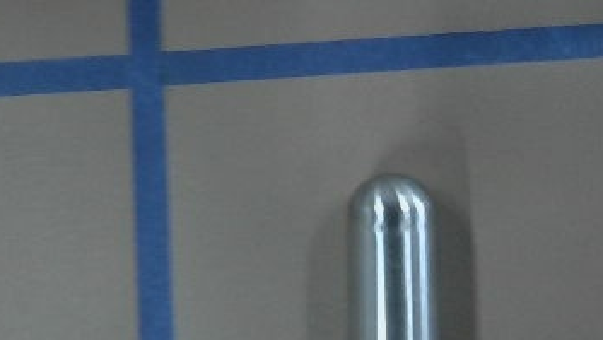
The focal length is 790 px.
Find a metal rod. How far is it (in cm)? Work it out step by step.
Location: (392, 209)
Edges: (353, 320), (435, 320)
Span in pixels = 435 − 353 = 82 px
True span ≈ 2.2 cm
Distance = focal length × true span ÷ span in pixels = 790 × 2.2 ÷ 82 = 21.2 cm
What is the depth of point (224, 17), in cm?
22.9
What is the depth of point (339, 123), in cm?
22.7
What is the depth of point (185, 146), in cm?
22.7
